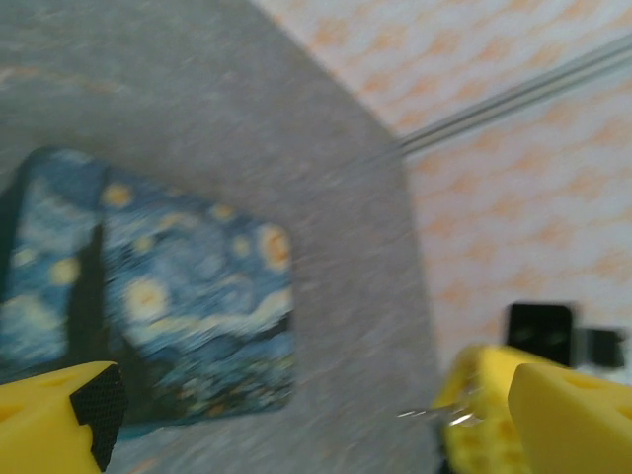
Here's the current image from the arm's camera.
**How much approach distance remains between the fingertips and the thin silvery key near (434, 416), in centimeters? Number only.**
5.4

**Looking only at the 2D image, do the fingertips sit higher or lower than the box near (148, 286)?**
Lower.

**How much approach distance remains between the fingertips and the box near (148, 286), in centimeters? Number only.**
9.7

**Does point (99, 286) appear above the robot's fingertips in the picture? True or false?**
True.

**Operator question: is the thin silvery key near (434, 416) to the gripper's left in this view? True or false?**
False.

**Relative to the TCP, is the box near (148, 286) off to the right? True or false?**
False.

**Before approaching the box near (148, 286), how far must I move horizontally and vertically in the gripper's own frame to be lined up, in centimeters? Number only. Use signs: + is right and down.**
[-8.6, 3.7]

